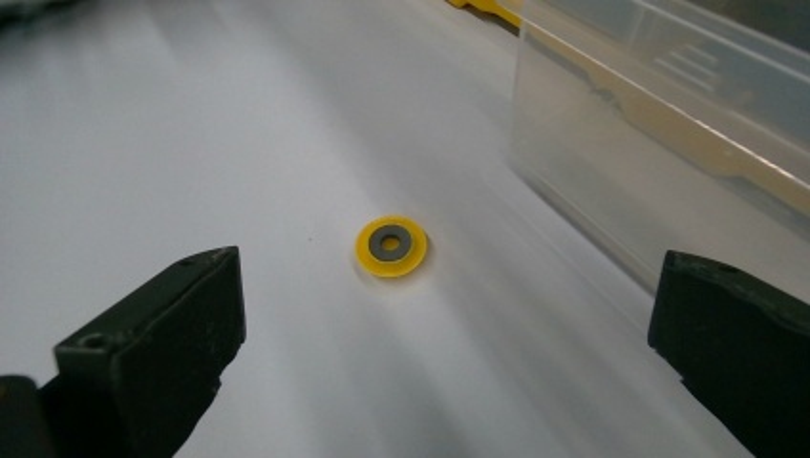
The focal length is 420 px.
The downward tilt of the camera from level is 56°.
